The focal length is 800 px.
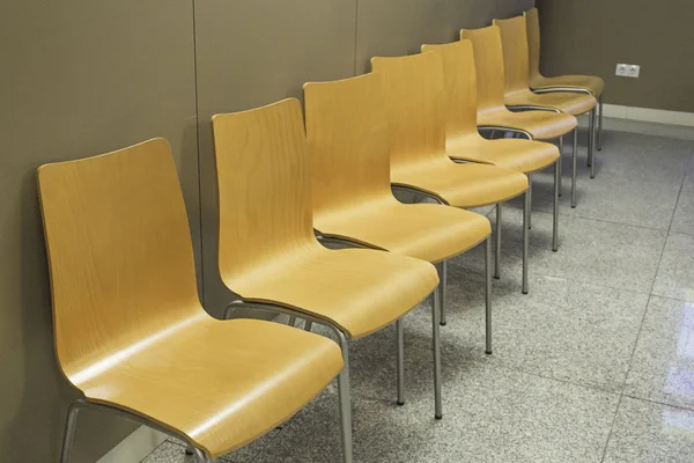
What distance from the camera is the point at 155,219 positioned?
1.86 m

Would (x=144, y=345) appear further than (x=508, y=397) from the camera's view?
No

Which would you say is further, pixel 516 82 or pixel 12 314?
pixel 516 82

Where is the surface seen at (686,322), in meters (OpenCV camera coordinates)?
(1.27, 0.34, 2.99)

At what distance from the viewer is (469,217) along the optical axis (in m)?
2.60

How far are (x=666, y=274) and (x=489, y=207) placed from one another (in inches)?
38.4

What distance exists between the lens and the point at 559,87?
4.65m

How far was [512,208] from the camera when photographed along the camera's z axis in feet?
13.6

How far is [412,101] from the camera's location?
3.04 meters

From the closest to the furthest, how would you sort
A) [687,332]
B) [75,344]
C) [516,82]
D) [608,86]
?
[75,344]
[687,332]
[516,82]
[608,86]

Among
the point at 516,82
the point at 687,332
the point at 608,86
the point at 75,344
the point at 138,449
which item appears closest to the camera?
the point at 75,344

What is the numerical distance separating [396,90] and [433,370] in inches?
41.6

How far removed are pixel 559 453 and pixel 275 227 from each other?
1.02m

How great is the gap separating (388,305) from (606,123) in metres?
4.37

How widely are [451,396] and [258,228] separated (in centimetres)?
84

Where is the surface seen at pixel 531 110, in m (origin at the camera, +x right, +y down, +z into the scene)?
(1.00, -0.66, 4.33)

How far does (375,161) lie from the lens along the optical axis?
2.71 meters

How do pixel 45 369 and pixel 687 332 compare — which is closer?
pixel 45 369

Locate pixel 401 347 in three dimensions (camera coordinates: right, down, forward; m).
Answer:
(0.17, 0.35, 2.42)

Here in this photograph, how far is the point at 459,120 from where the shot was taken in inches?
137

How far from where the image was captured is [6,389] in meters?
1.71

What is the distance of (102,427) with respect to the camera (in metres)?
1.99

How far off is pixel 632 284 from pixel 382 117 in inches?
53.4
